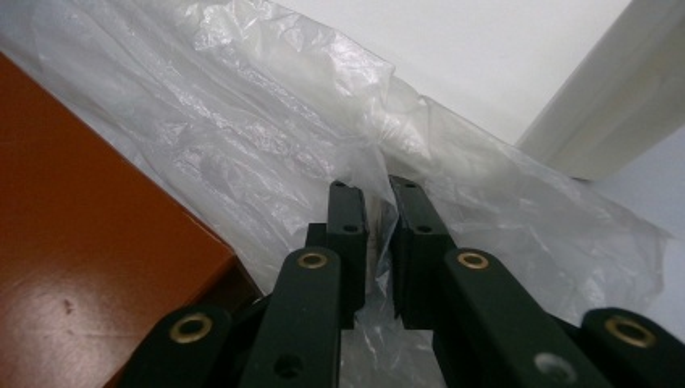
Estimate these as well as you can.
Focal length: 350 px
Estimate the real-world distance between the surface at column 118, row 89 and the surface at column 682, row 228. I need it in mm. Answer in a sentence. The Euclidean distance from the surface at column 118, row 89 to the surface at column 682, row 228 measures 212 mm.
Judging from the image, how far is the surface at column 128, row 41 from the surface at column 202, row 332? I need it in mm. Answer in a sentence. Measured point to point, the surface at column 128, row 41 and the surface at column 202, row 332 are 154 mm apart.
Distance, the surface at column 645, row 133 to the surface at column 126, row 109? I need it in mm. Answer in a sentence. Measured point to point, the surface at column 645, row 133 and the surface at column 126, row 109 are 168 mm apart.
Compute the depth of the surface at column 126, row 109 in camera coordinates. I need it in mm. Answer in a sentence. The camera sees the surface at column 126, row 109 at a depth of 135 mm.
